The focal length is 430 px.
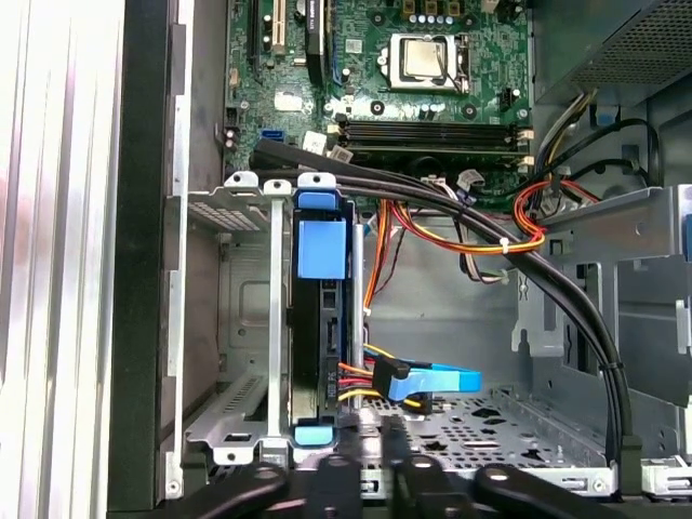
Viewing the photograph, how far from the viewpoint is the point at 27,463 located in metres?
0.33

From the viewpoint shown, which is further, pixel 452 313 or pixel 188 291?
pixel 452 313

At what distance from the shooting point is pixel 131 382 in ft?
0.56

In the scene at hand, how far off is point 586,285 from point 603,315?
0.04 meters

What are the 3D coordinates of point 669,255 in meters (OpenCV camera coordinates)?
(0.154, -0.004, 0.202)

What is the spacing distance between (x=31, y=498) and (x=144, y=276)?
292 mm

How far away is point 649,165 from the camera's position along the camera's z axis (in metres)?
0.35

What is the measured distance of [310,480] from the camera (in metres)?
0.11

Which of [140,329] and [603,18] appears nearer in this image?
[140,329]

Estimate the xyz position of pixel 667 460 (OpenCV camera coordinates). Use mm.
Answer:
(145, 88, 190)

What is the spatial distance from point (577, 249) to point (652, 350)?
0.08 meters

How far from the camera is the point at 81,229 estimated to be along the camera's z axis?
34.4cm

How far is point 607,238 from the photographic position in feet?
0.81

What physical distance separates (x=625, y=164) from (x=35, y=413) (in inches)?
20.50

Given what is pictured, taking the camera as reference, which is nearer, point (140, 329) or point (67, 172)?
point (140, 329)

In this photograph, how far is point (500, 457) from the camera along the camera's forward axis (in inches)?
8.69

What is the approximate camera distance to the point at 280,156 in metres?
0.27
